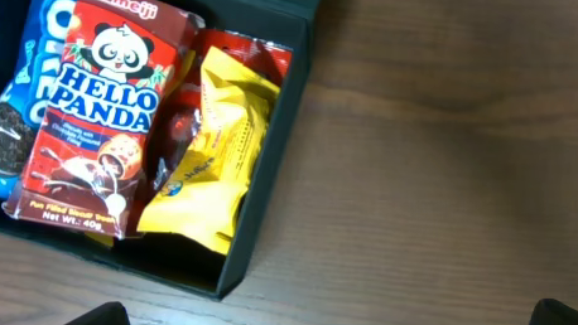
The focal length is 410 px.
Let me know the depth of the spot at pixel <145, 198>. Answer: 262 millimetres
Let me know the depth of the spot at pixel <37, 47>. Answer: 279 millimetres
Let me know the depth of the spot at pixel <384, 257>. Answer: 310 millimetres
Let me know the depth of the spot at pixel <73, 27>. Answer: 245 millimetres
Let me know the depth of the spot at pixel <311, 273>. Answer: 312 millimetres
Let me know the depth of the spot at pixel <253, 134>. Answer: 250 millimetres
